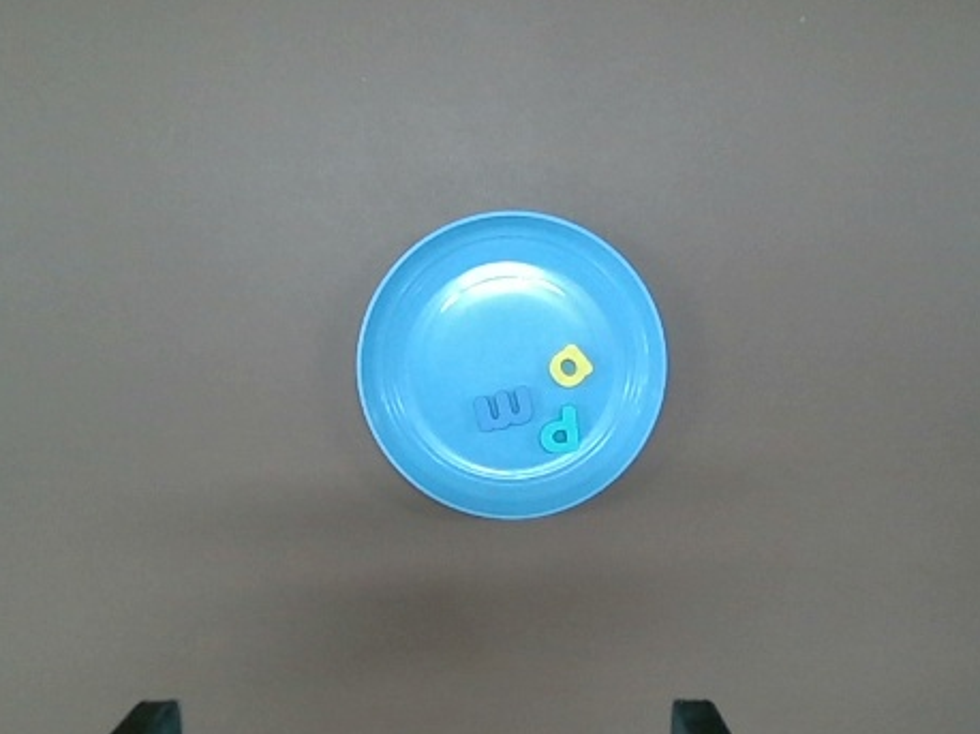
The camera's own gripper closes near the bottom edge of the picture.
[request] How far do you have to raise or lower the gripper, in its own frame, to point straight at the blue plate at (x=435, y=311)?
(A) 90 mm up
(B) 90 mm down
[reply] A
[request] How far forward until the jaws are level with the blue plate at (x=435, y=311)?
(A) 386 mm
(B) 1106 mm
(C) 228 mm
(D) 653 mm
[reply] A
